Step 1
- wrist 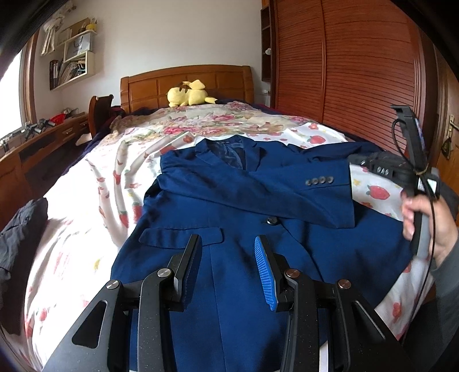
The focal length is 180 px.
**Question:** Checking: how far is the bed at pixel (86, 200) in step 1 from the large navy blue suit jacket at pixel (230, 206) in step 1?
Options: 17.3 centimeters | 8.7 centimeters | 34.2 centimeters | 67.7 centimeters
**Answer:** 34.2 centimeters

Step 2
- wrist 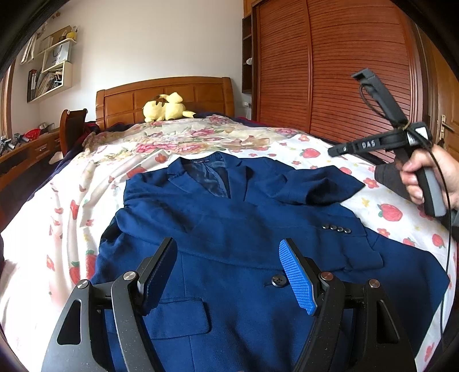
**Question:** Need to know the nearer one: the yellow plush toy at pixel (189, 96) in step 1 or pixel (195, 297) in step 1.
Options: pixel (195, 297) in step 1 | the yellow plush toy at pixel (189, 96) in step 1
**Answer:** pixel (195, 297) in step 1

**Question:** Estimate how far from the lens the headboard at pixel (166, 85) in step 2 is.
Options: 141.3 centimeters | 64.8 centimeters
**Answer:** 141.3 centimeters

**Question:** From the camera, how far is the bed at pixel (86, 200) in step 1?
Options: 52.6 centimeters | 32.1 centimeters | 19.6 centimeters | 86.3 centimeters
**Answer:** 32.1 centimeters

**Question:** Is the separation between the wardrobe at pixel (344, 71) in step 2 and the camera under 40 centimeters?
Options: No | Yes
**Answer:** No

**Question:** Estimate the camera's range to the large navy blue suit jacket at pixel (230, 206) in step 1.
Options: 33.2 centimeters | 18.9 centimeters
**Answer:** 33.2 centimeters

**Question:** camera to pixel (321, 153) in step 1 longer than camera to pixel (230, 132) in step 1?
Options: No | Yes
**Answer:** No

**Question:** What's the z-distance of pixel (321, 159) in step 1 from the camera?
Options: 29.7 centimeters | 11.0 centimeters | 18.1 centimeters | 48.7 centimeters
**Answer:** 48.7 centimeters

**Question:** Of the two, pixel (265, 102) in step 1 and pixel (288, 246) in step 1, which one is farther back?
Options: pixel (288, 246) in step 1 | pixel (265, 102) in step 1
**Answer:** pixel (265, 102) in step 1

